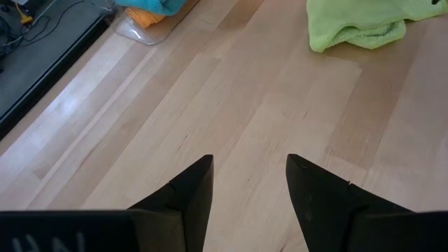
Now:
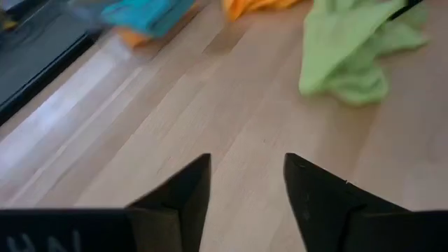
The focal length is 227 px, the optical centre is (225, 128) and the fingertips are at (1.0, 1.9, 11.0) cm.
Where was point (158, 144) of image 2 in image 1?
[174, 125]
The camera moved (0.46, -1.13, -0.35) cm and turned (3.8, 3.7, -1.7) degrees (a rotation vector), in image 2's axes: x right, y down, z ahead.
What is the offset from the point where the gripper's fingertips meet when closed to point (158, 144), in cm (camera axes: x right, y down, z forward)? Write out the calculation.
Same point in image 1: (174, 125)
Lens distortion: small
With the camera's turn undone = (174, 125) rotated by (-3.8, -3.7, 1.7) degrees = (158, 138)
Parallax in y = 138 - 144 = -6 px, too small to triangulate
Estimated depth ≈ 31.5 cm
Right of the camera = (x - centre x) × depth / focal length = (158 - 225) × 31.5 / 227 = -9.3 cm
Down from the camera = (y - centre y) × depth / focal length = (144 - 128) × 31.5 / 227 = 2.2 cm
Offset = (right, down, depth) - fingertips = (-9.3, 2.2, 31.5) - (1.0, 1.9, 11.0) = (-10.3, 0.3, 20.5) cm
Between the fingers? no
